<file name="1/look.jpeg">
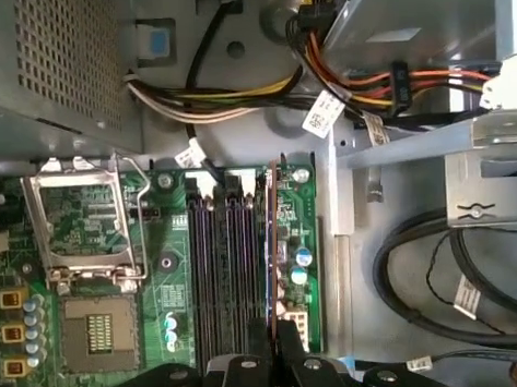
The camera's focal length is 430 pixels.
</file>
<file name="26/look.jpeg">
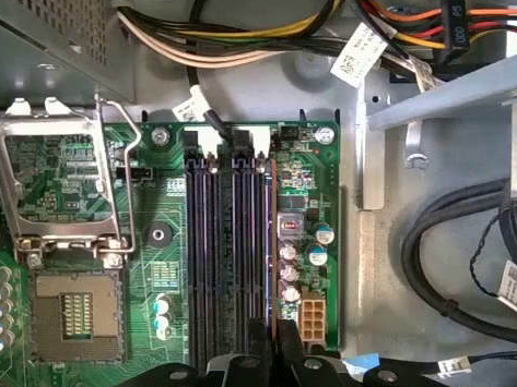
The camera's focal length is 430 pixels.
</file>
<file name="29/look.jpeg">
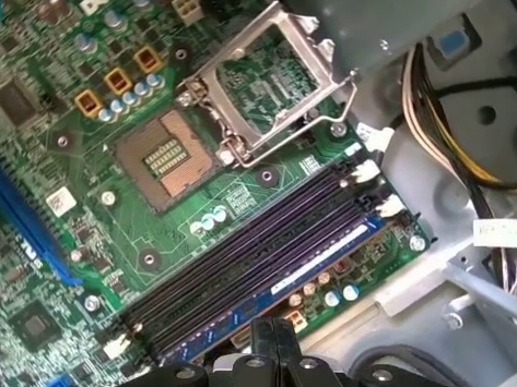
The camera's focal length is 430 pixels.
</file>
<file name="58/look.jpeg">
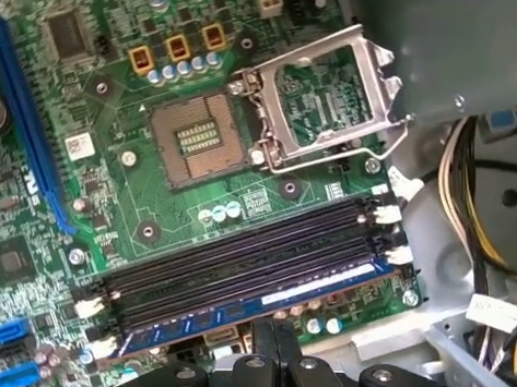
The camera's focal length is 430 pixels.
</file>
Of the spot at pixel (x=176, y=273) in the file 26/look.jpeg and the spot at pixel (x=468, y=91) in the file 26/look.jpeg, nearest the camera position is the spot at pixel (x=468, y=91) in the file 26/look.jpeg.
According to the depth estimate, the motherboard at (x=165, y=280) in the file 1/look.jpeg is 22.9 cm from the camera.
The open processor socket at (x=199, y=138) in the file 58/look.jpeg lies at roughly 21.5 cm from the camera.
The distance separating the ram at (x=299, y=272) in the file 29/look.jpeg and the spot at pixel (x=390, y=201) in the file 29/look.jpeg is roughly 5.5 cm.
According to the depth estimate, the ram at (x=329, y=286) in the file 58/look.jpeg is 19.9 cm from the camera.
